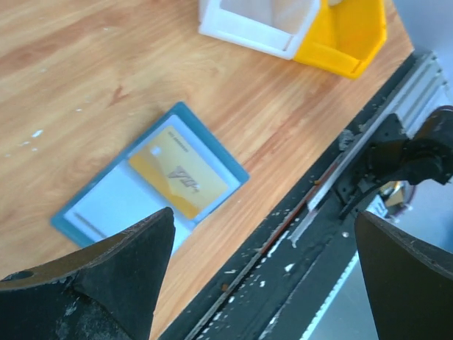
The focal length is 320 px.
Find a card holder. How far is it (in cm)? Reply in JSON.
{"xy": [108, 207], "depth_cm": 28.0}
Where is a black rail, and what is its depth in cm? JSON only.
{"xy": [332, 191], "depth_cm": 46.0}
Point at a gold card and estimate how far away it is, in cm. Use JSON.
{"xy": [173, 171], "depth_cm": 30.6}
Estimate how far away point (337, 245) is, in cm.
45.3
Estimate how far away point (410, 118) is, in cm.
58.8
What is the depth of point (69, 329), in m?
0.070
